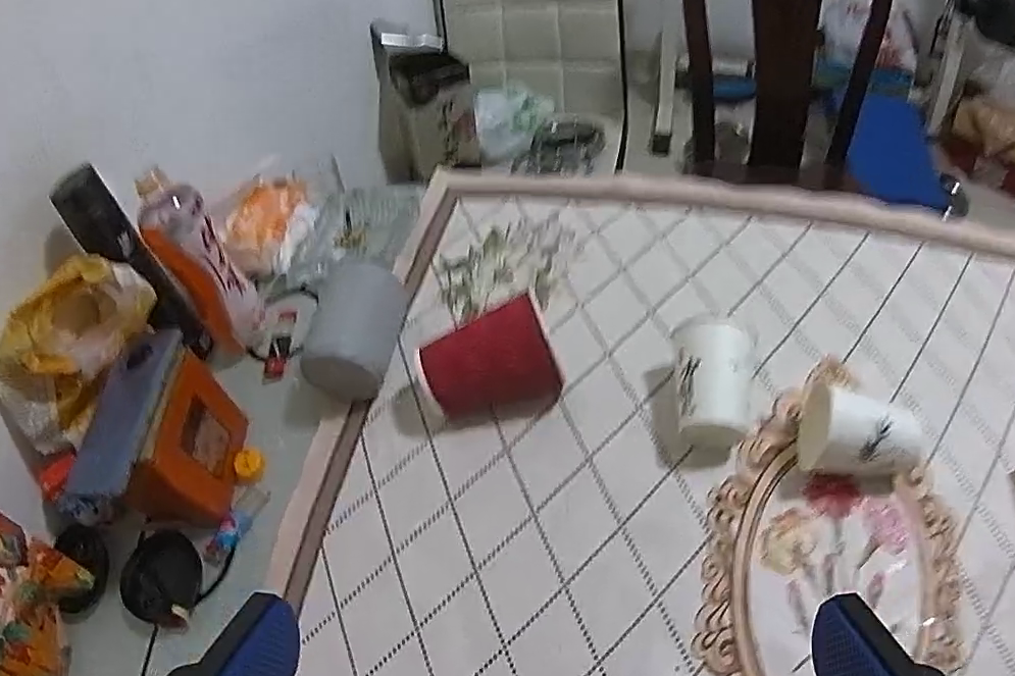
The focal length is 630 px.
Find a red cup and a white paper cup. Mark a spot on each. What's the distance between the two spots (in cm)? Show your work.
Red cup: at (498, 360), depth ≈ 49.7 cm
White paper cup: at (850, 433), depth ≈ 43.4 cm
Offset across the image ≈ 27.3 cm
Depth offset = 49.7 - 43.4 = 6.3 cm
Straight-line distance = √(offset across the image² + depth offset²) = √(27.3² + 6.3²) = 28.0 cm
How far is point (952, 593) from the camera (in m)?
0.414
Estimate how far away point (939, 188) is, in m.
1.451
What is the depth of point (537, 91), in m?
1.319
